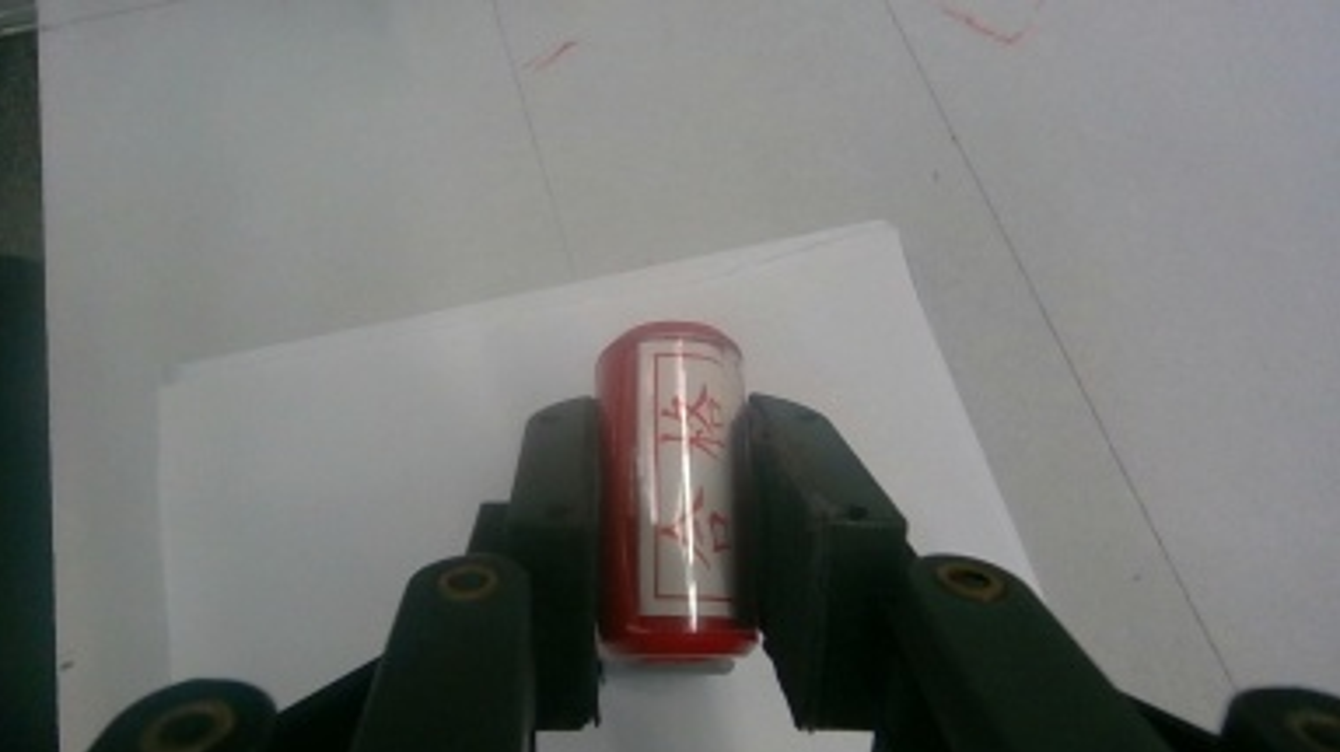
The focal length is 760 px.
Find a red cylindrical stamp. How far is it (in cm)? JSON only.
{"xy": [670, 376], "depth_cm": 9.6}
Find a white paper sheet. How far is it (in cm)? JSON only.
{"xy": [341, 435], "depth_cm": 14.5}
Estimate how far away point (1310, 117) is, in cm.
17.2
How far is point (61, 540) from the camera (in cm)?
13.9
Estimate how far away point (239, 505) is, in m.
0.141
